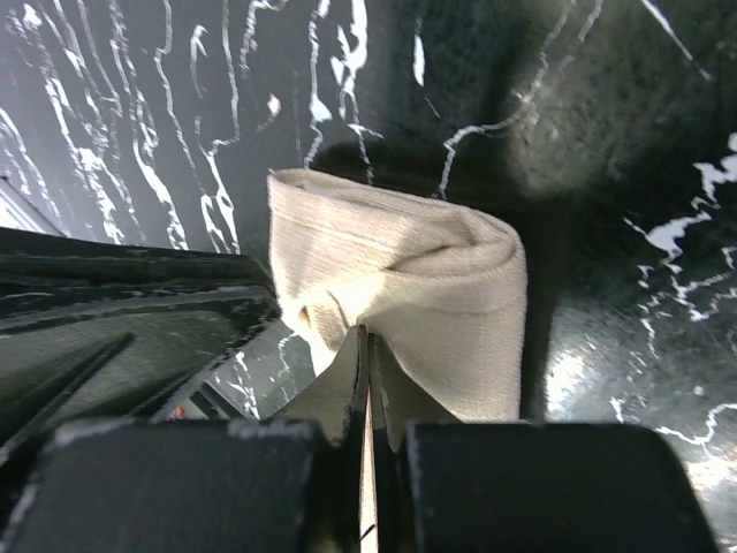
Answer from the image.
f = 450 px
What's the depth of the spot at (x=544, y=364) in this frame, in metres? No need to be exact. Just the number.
0.13
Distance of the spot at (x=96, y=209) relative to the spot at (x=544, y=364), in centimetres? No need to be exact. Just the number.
33
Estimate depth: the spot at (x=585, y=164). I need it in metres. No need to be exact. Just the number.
0.09
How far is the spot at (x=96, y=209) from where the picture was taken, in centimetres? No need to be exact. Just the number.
32
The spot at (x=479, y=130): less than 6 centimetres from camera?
no
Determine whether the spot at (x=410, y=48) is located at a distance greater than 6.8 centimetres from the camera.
yes
